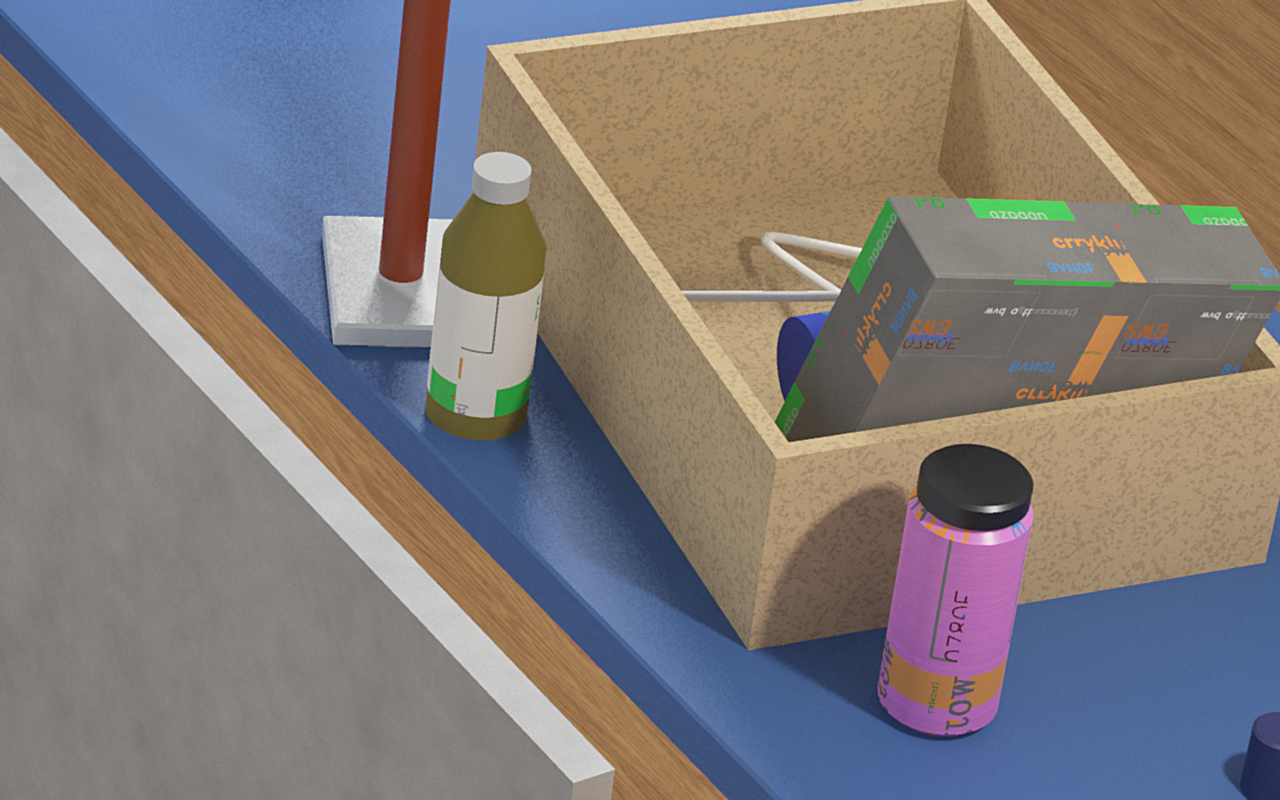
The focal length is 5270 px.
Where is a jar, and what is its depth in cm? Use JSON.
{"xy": [956, 590], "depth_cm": 257.8}
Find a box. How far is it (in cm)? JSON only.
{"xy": [1028, 309], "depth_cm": 263.0}
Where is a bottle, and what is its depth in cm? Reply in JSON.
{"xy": [487, 306], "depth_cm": 275.6}
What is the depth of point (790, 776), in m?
2.598
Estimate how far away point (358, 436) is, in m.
4.397
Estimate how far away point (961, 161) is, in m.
3.038
